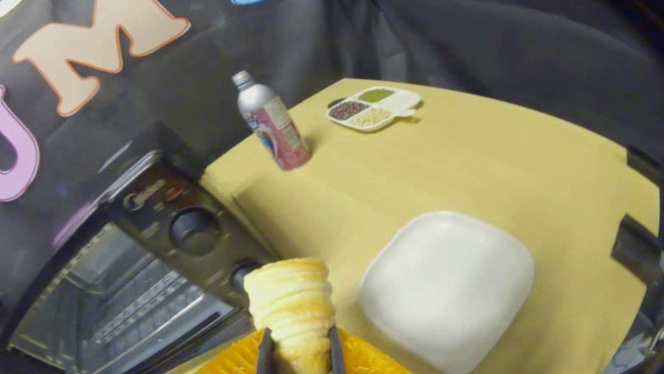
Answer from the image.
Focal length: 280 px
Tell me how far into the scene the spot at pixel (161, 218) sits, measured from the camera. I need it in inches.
6.1 in
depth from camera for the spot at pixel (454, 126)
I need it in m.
0.382 m
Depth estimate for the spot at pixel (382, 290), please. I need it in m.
0.224 m
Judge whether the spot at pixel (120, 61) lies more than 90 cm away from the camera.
nope
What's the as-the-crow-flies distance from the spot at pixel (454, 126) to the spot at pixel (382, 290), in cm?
29.8 cm
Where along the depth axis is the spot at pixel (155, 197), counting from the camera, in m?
0.148 m
